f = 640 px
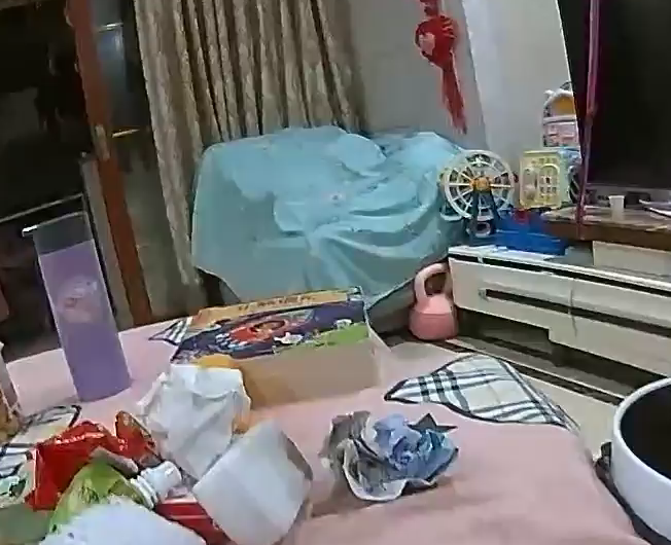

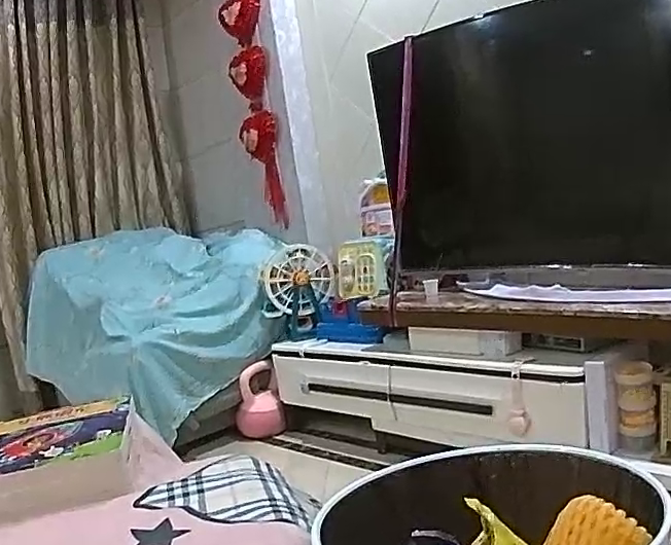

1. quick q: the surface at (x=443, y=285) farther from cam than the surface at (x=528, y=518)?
Yes.
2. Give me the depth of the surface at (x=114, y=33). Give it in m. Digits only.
2.88
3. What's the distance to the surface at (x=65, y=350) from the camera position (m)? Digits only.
2.28
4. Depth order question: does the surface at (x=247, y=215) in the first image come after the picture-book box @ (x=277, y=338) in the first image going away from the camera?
Yes.
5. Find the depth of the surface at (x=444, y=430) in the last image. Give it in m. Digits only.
1.61
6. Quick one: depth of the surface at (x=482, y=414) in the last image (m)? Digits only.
1.51
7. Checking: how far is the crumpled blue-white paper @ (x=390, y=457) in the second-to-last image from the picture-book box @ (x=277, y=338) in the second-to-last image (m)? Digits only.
0.23
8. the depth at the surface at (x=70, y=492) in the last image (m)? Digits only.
0.48
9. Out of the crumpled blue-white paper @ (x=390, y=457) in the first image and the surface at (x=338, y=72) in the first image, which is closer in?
crumpled blue-white paper @ (x=390, y=457) in the first image
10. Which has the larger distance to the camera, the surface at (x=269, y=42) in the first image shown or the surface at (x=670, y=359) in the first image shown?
surface at (x=269, y=42) in the first image shown
